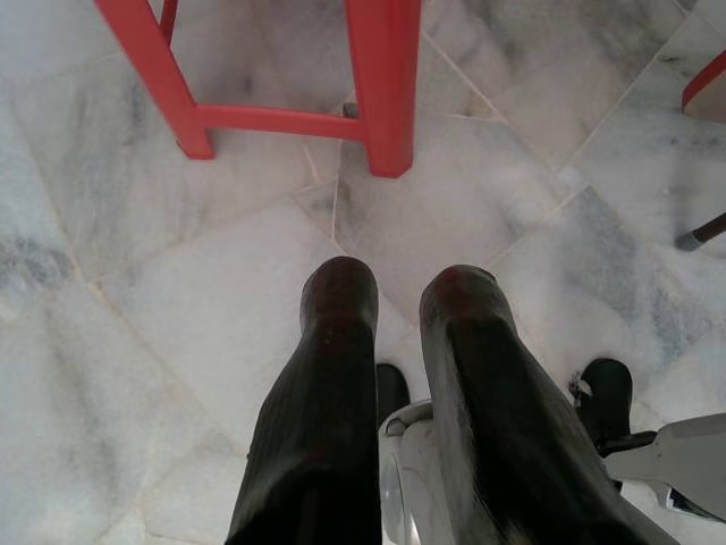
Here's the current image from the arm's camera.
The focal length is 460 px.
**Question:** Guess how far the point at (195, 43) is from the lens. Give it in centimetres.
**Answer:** 68.5 cm

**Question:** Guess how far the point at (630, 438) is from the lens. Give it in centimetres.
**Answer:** 53.5 cm

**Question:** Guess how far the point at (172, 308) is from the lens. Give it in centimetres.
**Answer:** 63.7 cm

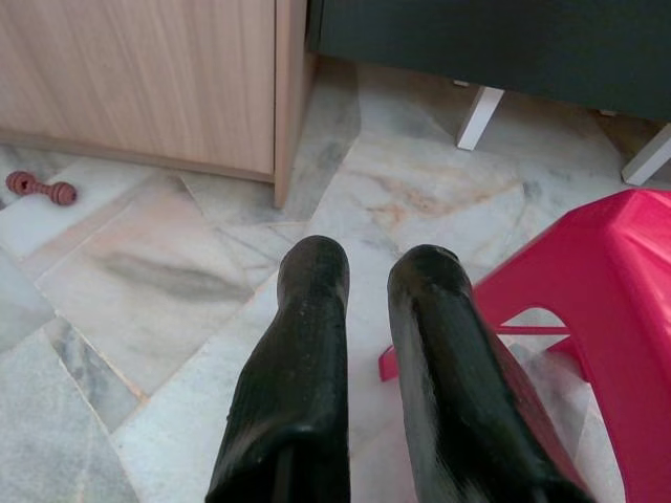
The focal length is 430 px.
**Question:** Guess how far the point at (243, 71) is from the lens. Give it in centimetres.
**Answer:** 55.1 cm

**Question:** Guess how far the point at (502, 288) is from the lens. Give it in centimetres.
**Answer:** 36.9 cm

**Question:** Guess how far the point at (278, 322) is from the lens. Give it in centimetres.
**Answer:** 7.7 cm

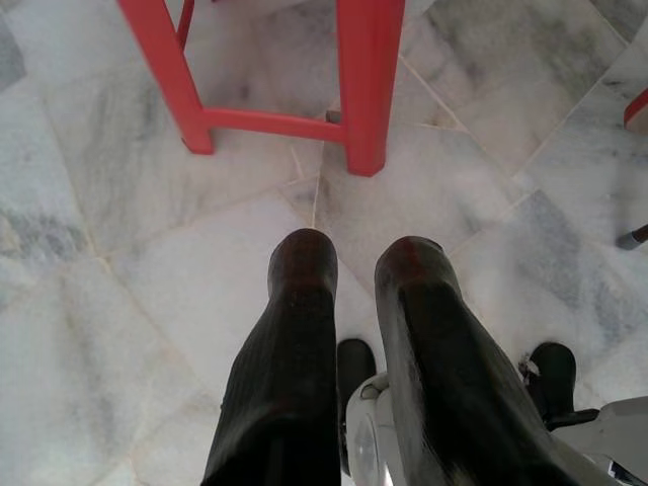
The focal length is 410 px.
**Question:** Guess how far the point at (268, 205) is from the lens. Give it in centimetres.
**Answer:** 66.9 cm

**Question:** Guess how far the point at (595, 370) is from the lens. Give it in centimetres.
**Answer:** 62.5 cm

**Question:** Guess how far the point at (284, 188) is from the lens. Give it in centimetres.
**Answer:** 67.3 cm

